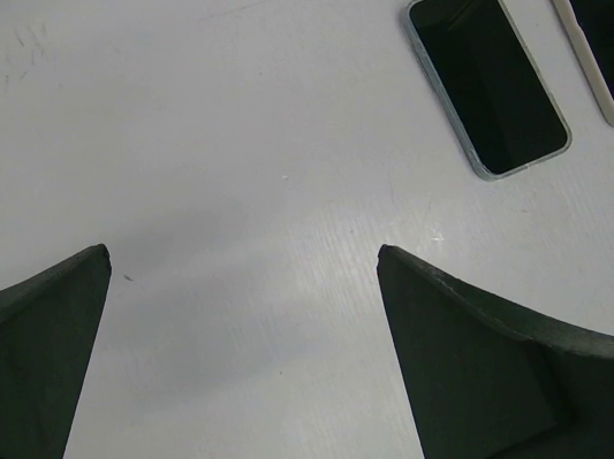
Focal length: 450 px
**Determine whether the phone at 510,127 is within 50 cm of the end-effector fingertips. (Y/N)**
Y.

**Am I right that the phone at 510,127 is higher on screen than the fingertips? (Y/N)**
Y.

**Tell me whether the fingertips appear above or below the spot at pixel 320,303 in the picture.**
Above.

